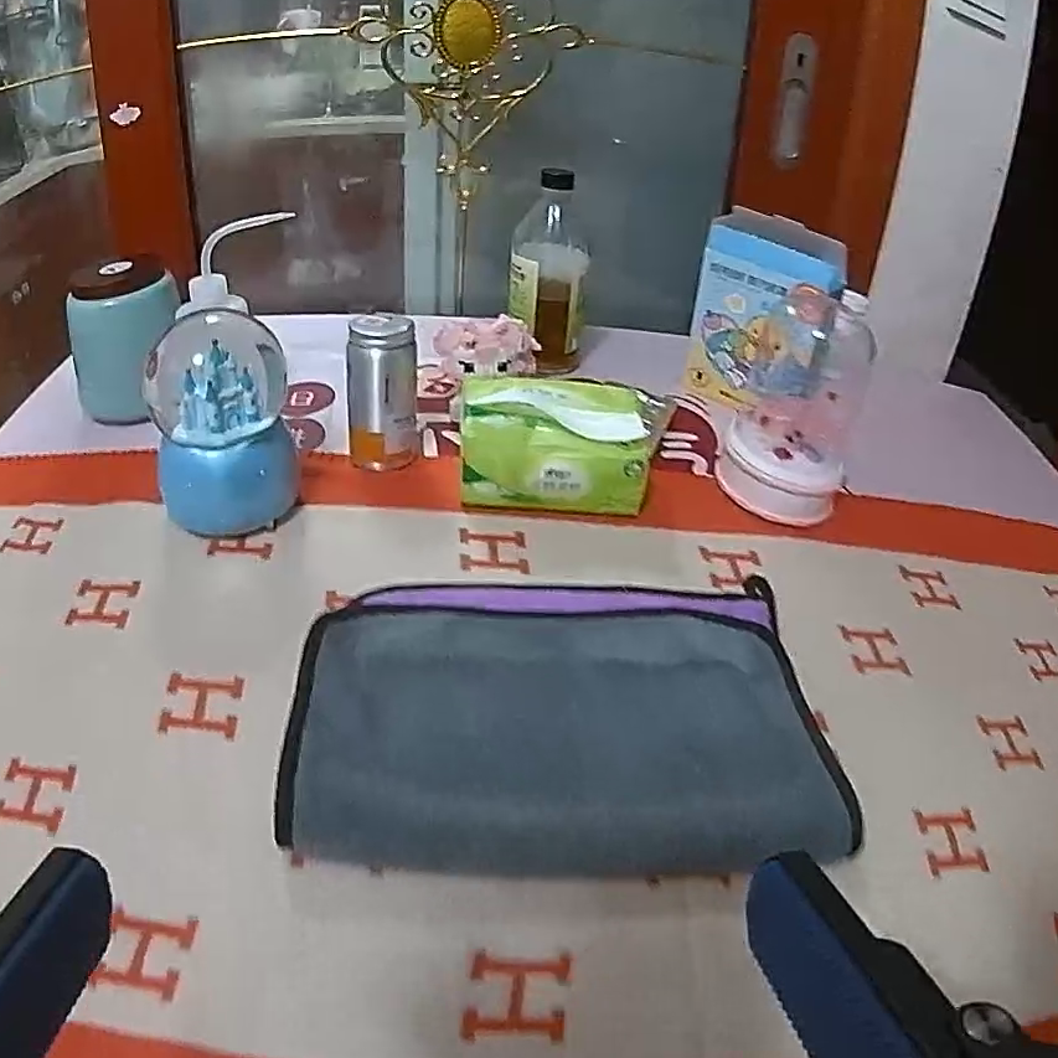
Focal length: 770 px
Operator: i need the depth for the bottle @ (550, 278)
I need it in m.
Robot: Approx. 0.635 m
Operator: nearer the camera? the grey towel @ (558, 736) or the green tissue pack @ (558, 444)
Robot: The grey towel
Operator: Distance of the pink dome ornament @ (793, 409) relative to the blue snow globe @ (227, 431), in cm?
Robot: Approx. 41.2 cm
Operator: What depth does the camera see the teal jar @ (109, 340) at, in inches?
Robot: Approx. 22.9 in
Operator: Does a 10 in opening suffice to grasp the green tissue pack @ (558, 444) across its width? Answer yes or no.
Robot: Yes
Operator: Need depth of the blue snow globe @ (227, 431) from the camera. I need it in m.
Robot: Approx. 0.489 m
